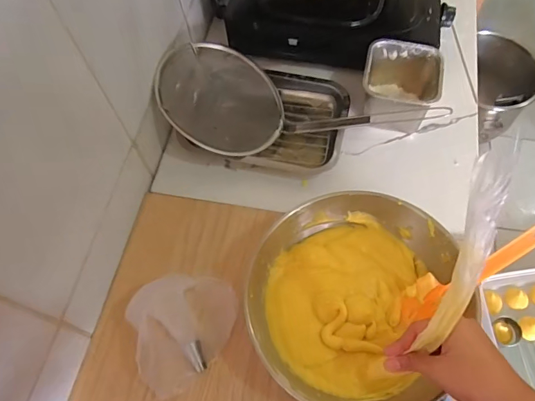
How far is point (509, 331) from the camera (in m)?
0.70
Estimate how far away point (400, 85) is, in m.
0.62
